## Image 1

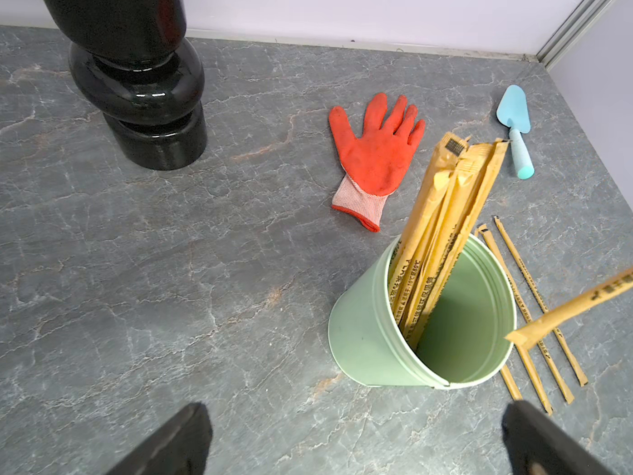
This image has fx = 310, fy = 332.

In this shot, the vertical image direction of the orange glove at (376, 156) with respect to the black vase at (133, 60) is down.
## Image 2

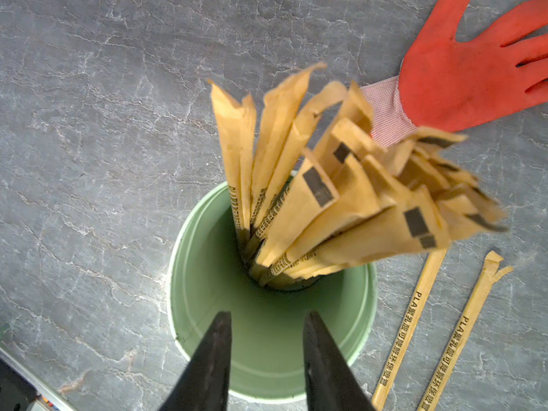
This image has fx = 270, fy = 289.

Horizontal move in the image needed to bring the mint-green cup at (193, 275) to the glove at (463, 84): right.
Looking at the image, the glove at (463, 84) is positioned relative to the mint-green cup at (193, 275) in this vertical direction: up.
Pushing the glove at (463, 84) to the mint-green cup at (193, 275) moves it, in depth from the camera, closer
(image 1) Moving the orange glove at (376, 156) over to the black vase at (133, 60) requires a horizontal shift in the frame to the left.
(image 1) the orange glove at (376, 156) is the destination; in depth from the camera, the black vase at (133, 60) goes farther
